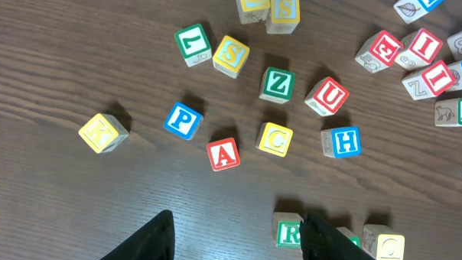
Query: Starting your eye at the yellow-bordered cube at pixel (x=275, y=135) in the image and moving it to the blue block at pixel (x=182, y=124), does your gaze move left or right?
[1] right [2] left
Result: 2
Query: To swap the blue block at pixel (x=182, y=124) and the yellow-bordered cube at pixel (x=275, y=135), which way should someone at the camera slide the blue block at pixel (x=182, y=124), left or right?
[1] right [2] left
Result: 1
